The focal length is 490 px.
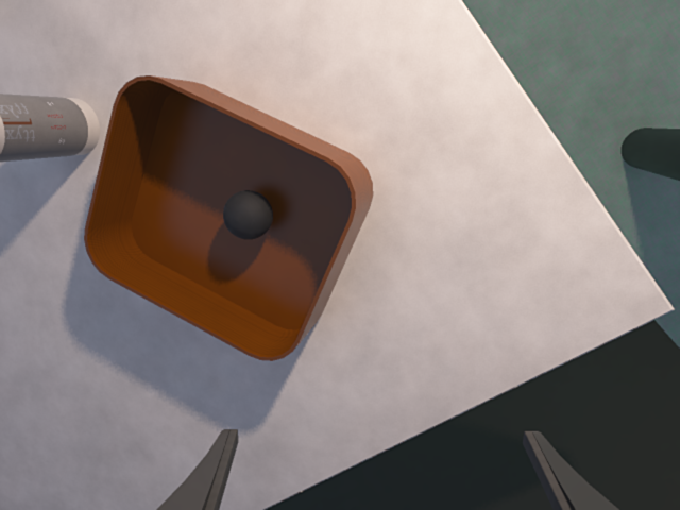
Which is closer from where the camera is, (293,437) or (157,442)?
(293,437)

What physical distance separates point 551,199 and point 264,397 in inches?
13.00

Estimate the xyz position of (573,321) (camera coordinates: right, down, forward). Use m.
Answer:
(0.190, 0.054, 0.402)

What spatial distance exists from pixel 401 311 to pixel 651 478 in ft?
1.277

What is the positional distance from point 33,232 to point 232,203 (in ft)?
0.875

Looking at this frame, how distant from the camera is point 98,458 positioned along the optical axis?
59.0 cm

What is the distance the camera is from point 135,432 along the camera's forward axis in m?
0.563

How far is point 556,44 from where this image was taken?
3.623ft

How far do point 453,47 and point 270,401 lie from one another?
367 millimetres

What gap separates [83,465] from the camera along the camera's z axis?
1.969 feet

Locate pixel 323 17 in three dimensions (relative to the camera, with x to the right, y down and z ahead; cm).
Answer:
(-1.3, -19.0, 39.4)

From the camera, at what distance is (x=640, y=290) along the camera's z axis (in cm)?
38.2

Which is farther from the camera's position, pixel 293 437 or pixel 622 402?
pixel 622 402

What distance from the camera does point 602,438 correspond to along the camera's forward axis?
673 mm

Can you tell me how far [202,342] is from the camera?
0.506 m

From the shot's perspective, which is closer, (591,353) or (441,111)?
(441,111)

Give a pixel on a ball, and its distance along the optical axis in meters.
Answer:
(248,215), 0.407 meters

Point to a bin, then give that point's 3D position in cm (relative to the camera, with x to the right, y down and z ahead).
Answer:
[183, 200], at (-14.8, -5.2, 46.7)

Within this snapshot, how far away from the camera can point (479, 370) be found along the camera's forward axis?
434 millimetres
